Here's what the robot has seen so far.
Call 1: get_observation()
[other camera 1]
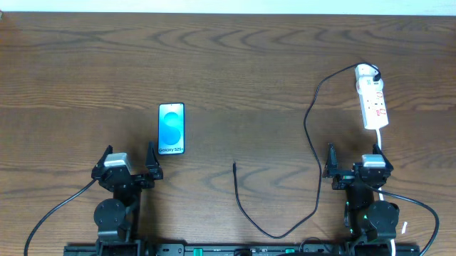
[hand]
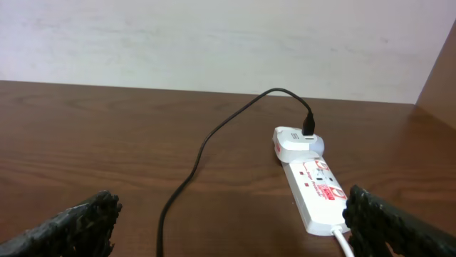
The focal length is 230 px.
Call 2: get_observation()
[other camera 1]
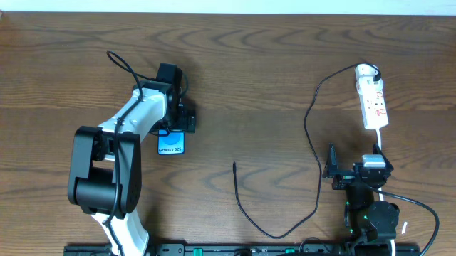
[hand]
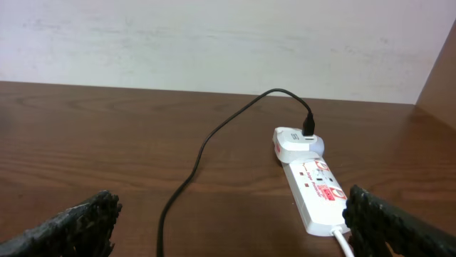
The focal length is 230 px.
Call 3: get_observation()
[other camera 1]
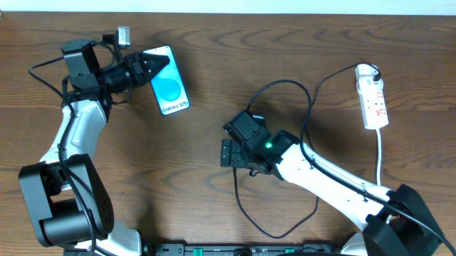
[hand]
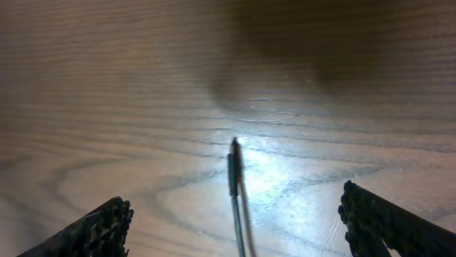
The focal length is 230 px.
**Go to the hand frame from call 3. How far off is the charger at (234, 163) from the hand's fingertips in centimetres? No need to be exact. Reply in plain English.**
Around 7 centimeters to the charger at (234, 163).

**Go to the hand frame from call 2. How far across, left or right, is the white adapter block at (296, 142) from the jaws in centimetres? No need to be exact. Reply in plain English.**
It comes to 10 centimeters to the right.

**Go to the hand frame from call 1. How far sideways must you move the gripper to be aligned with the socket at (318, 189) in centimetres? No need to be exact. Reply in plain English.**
About 12 centimeters to the right, I think.

